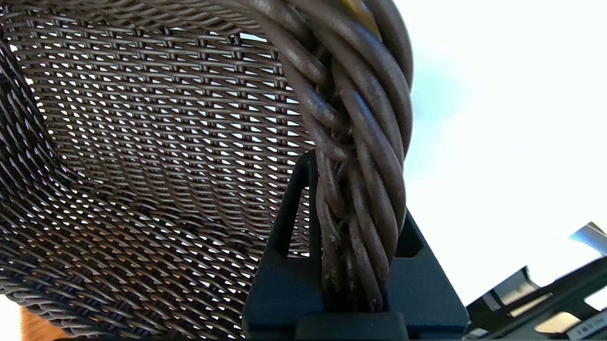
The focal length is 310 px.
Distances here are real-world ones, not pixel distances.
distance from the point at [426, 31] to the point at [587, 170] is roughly 17.2 cm
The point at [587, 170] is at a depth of 24.7 cm.
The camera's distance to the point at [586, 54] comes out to 22.3 cm.
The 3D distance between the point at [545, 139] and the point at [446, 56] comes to 10.5 cm.
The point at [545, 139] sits 24.9 cm from the camera.
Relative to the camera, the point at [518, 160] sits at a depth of 26.0 cm.
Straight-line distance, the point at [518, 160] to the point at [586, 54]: 8.7 cm.
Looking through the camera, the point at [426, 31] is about 24.4 cm away.
